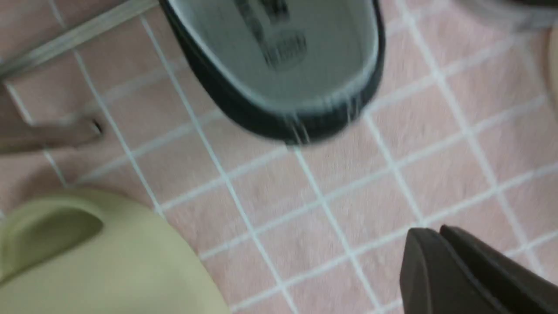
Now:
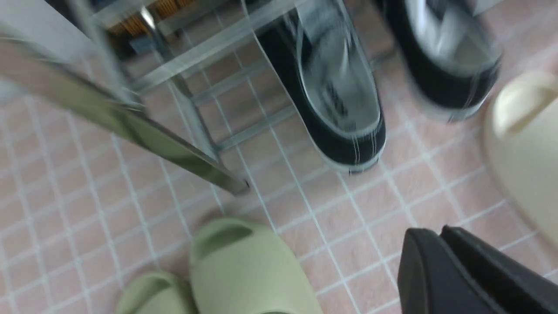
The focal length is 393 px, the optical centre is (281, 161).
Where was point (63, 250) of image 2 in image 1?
out of view
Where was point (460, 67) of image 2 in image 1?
out of view
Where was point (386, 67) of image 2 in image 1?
out of view
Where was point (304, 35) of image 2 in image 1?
out of view
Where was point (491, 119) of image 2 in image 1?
out of view
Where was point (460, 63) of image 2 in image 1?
out of view
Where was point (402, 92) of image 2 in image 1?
out of view
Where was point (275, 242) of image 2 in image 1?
[155, 242]
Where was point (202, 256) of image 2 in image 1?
[13, 276]
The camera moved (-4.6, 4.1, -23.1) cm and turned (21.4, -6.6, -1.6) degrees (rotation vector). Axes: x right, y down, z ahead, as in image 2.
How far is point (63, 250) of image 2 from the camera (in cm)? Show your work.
Same point in image 1: out of view, so can't triangulate
Depth by eye ≈ 51.5 cm
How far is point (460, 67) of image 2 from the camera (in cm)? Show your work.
Same point in image 1: out of view, so can't triangulate
Depth by eye ≈ 31.5 cm
